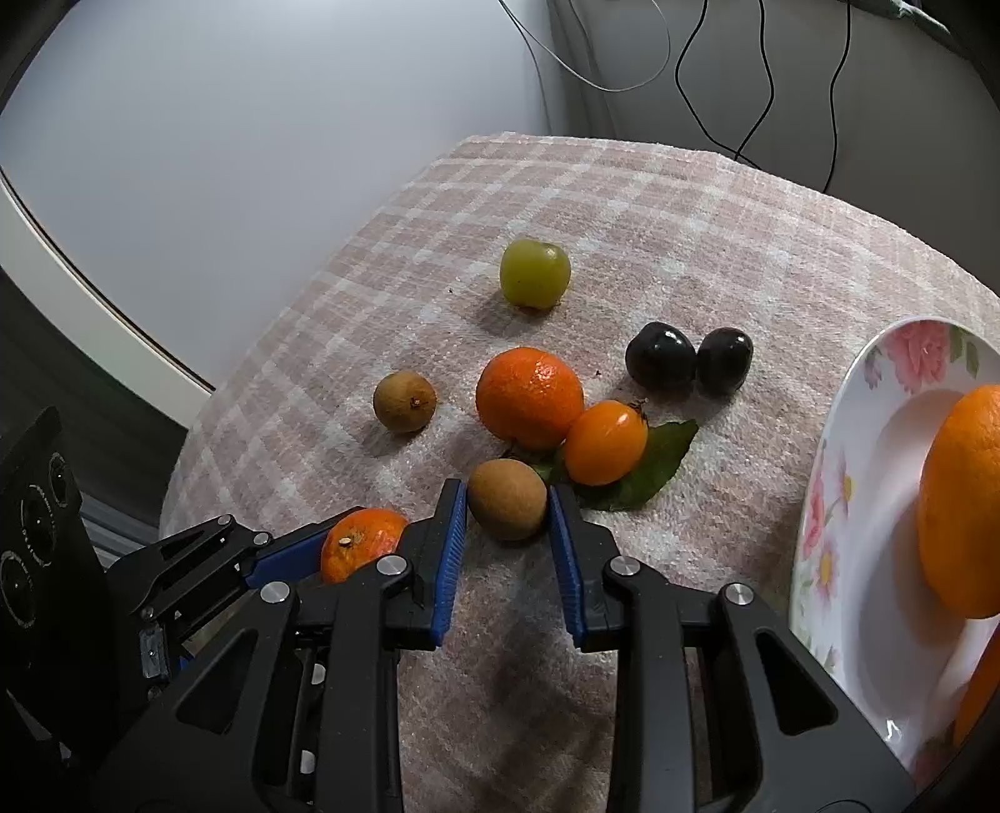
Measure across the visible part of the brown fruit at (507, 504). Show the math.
Physical span ≈ 2.7 cm
Endpoints: (507, 458), (507, 542)
Apparent span = 542 - 458 = 84 px
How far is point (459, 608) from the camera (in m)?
0.115
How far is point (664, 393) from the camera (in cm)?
13.5
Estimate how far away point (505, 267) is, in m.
0.167
